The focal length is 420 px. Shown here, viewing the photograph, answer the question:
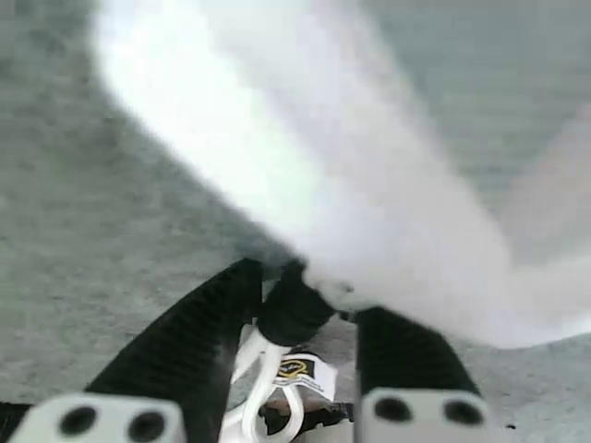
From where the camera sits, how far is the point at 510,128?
8.1 centimetres

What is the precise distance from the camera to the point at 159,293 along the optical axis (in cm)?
12.7

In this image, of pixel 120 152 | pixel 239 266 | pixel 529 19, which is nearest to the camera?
pixel 529 19

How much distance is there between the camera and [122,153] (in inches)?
3.47

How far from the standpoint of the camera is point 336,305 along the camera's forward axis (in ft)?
0.37

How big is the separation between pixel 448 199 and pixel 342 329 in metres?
0.07

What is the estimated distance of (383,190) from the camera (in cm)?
9.3

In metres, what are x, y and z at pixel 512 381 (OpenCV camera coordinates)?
(0.086, 0.063, 0.162)

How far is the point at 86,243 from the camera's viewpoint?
0.11m

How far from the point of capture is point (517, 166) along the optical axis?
87 millimetres

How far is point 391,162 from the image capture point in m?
0.09

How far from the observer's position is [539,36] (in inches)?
2.67

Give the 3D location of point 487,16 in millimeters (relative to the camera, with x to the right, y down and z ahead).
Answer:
(31, -32, 66)

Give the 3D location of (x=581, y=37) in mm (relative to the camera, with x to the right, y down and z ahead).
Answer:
(47, -29, 68)

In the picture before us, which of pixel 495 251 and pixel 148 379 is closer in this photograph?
pixel 148 379

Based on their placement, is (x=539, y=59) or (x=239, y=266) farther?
(x=239, y=266)

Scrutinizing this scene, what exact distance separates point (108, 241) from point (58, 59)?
0.05 meters

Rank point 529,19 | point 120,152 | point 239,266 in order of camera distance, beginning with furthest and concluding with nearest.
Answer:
point 239,266, point 120,152, point 529,19

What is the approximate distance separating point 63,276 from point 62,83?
0.219ft

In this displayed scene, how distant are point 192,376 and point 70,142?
0.176 feet

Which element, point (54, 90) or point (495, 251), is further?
point (495, 251)
